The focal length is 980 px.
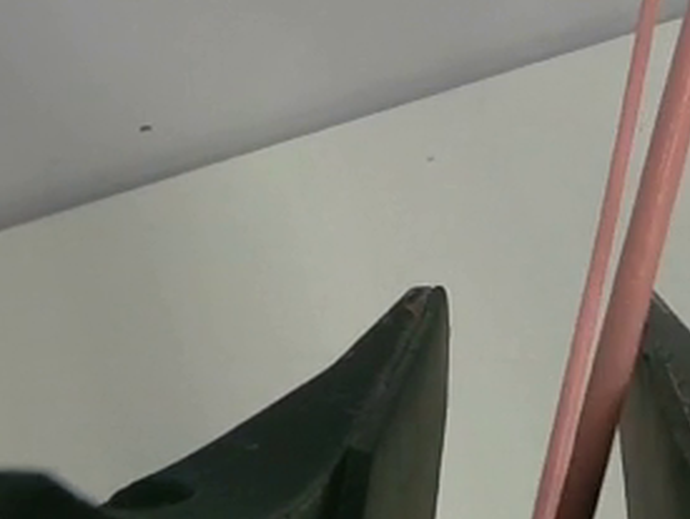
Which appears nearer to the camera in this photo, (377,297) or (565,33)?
(377,297)

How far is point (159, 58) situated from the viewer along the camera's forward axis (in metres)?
0.543

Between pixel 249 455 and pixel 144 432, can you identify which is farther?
pixel 144 432

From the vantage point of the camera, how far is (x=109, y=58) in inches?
20.91

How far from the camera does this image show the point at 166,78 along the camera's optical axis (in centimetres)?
55.7

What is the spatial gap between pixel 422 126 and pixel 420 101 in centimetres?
2.1

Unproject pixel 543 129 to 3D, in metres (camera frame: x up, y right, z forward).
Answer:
(0.085, 0.129, 0.625)

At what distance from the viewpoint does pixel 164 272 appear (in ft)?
1.941

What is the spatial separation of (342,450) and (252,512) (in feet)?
0.053

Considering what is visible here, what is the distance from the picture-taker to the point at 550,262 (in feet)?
1.907

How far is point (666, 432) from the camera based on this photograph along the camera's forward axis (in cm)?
8.7

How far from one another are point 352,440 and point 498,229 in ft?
1.679

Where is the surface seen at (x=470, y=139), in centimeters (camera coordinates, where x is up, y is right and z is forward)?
(7.7, 8.1, 62.4)

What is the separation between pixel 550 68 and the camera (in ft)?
2.124

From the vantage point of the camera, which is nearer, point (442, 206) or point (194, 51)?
point (194, 51)

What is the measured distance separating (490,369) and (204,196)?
202 mm

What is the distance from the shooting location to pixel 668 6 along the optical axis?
65.2 cm

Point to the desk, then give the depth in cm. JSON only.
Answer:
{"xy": [209, 259], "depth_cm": 59.3}

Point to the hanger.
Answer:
(678, 121)
